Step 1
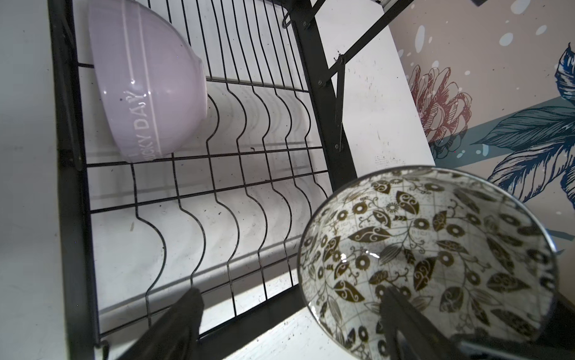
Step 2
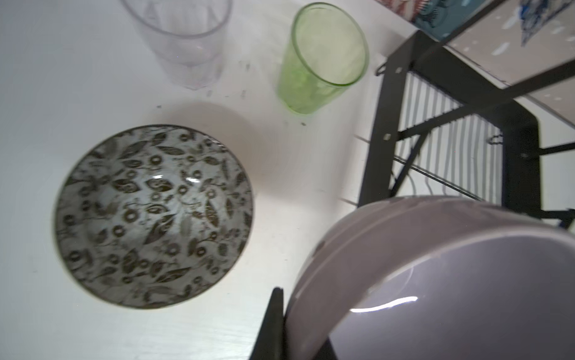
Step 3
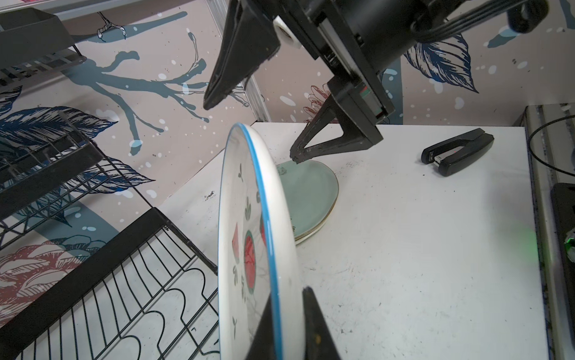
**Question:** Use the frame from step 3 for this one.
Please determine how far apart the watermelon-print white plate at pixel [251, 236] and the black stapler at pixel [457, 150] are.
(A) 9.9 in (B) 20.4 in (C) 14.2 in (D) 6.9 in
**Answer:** C

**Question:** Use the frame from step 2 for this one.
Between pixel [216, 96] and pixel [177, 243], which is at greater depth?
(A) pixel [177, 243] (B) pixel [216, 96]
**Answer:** B

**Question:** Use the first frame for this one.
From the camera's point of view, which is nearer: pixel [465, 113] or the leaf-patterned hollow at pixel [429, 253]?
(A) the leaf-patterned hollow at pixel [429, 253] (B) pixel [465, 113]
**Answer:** A

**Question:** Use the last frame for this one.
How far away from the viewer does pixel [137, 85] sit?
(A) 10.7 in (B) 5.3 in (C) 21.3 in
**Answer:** C

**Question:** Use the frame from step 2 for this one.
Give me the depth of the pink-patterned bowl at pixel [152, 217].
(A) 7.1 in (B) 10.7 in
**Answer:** A

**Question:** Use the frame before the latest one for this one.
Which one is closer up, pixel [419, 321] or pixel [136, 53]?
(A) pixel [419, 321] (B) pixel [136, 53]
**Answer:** A

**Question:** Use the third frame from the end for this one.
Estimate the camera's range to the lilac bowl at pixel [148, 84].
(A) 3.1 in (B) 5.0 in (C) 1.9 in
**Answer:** B

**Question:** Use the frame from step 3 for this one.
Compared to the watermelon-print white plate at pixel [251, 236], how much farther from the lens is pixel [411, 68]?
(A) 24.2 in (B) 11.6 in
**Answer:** B

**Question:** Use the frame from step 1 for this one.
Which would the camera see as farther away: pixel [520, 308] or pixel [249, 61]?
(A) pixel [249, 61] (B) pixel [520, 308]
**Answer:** A

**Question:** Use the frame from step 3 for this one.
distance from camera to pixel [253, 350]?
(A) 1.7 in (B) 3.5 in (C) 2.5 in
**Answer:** C

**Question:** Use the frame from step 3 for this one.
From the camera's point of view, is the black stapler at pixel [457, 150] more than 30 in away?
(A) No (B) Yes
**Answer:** A

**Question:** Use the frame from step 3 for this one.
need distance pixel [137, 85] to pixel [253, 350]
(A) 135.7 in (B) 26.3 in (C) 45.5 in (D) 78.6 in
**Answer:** B

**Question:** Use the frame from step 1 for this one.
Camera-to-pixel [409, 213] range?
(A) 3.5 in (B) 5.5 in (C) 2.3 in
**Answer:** B

